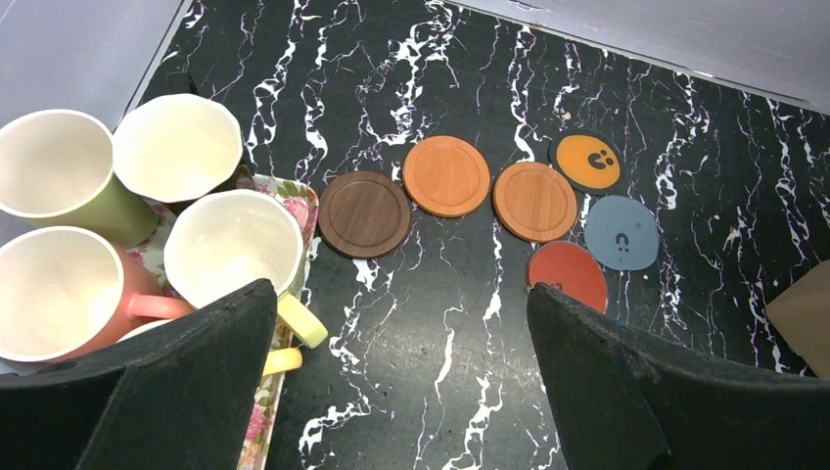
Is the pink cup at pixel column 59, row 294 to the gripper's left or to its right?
left
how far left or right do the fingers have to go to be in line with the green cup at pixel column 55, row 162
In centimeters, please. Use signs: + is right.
-25
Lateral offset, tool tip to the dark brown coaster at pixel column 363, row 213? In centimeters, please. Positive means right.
-4
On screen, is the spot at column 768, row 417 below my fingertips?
yes
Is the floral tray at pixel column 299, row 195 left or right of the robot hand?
left
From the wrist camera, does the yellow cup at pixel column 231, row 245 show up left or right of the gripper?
left
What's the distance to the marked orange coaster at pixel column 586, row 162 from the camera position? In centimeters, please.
47
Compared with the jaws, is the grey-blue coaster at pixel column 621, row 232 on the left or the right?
right
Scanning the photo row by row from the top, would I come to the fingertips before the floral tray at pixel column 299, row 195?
no
